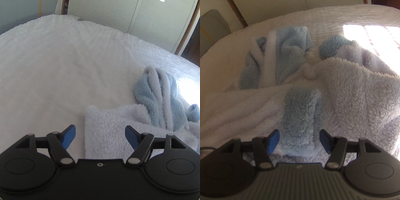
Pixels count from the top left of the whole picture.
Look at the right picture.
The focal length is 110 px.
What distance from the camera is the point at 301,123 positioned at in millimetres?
186

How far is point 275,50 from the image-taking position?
0.359 meters

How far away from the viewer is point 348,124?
7.06 inches

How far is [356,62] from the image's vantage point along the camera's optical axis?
24.5 cm

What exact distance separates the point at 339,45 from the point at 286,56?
164 mm

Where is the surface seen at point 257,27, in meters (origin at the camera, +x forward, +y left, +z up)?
(0.832, 0.386, 0.667)

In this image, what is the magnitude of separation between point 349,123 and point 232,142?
172 mm

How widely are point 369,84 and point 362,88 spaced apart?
0.015 m

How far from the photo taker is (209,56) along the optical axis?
679mm

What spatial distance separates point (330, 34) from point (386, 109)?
1.612 feet

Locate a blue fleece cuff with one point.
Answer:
[299, 117]

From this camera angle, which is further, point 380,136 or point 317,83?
point 317,83

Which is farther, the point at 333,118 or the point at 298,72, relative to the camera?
the point at 298,72

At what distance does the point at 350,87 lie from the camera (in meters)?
0.184

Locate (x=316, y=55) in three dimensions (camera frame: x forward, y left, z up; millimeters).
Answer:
(387, -59, 160)

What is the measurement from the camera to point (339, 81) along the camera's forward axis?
0.656 ft

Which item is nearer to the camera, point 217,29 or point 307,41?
point 307,41

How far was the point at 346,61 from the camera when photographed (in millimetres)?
206
